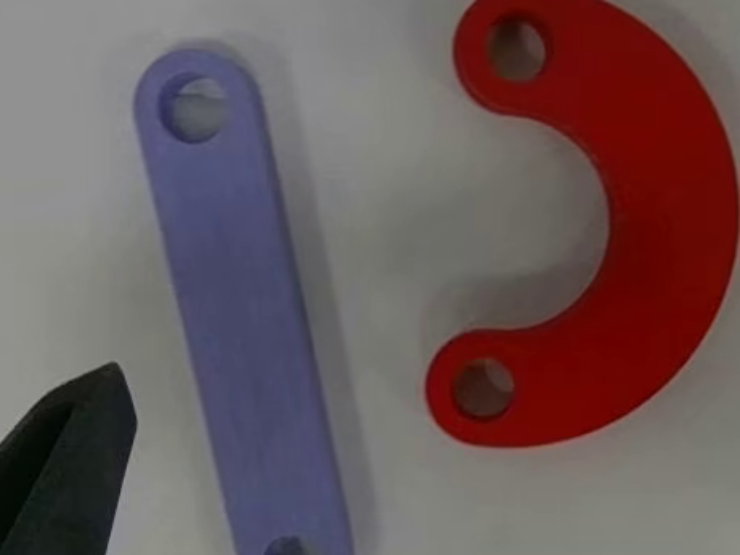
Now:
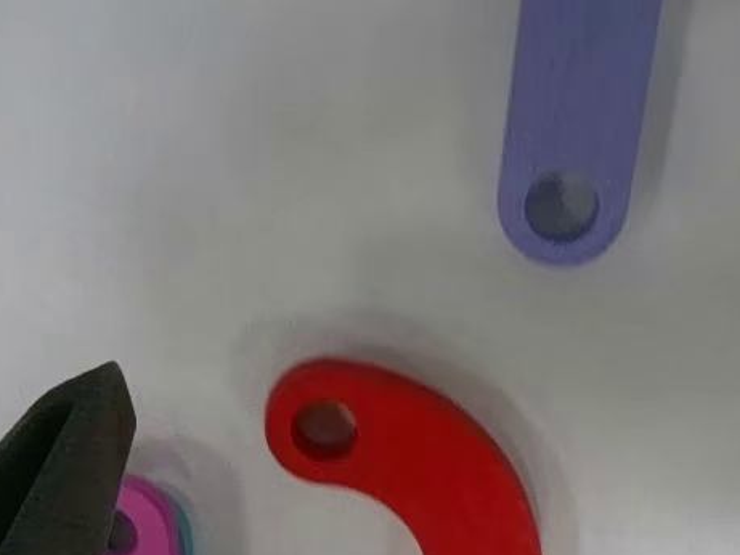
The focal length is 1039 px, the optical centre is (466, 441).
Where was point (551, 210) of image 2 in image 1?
out of view
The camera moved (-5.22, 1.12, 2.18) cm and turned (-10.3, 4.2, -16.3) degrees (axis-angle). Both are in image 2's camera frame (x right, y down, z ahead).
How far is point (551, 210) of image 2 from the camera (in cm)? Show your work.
Match in image 1: out of view, so can't triangulate
Estimated depth ≈ 14.6 cm
